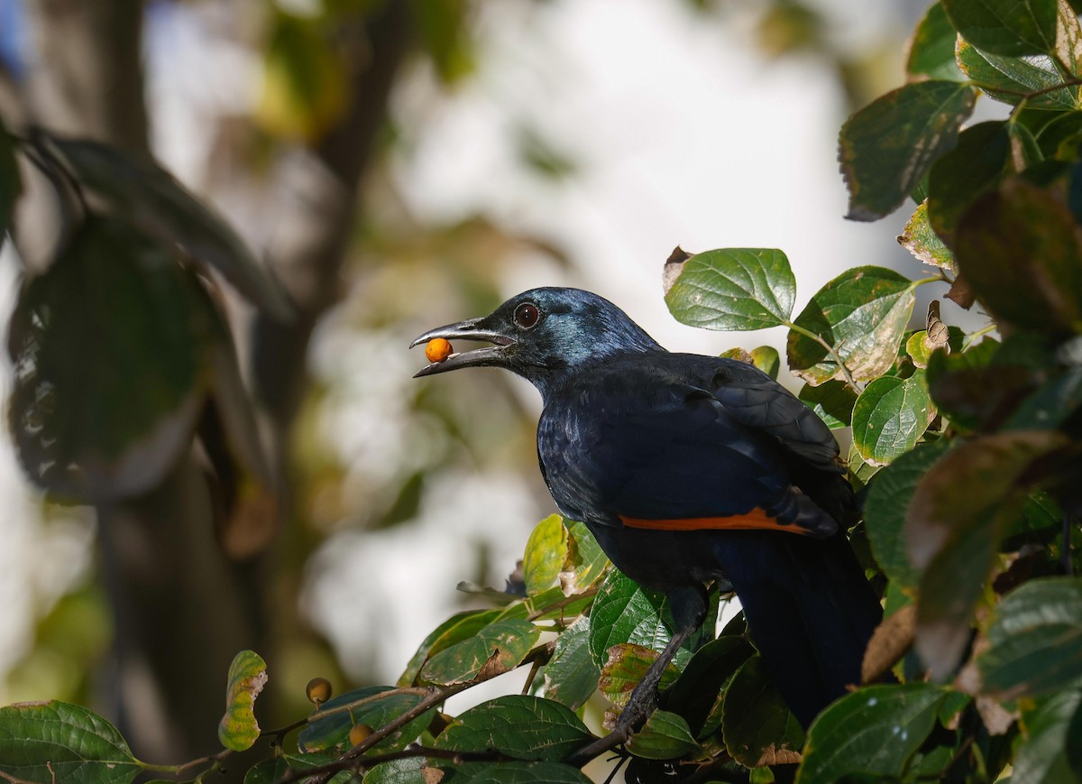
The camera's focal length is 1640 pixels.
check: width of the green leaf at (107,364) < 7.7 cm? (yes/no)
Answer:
Yes.
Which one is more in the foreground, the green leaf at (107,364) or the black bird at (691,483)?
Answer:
green leaf
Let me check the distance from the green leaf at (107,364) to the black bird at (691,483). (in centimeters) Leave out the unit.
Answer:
24.0
